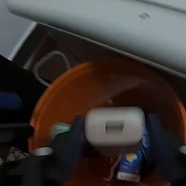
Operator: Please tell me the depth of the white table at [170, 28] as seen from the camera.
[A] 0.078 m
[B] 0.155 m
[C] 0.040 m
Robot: B
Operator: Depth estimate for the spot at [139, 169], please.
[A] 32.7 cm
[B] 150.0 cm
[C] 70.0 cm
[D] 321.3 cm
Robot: A
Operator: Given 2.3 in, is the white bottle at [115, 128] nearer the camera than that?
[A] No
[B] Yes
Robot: A
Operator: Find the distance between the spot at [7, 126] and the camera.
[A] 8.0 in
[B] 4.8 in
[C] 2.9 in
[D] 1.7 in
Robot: B
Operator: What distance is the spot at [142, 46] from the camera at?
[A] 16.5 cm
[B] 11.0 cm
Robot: A
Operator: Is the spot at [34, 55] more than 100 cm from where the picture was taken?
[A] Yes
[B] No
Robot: B
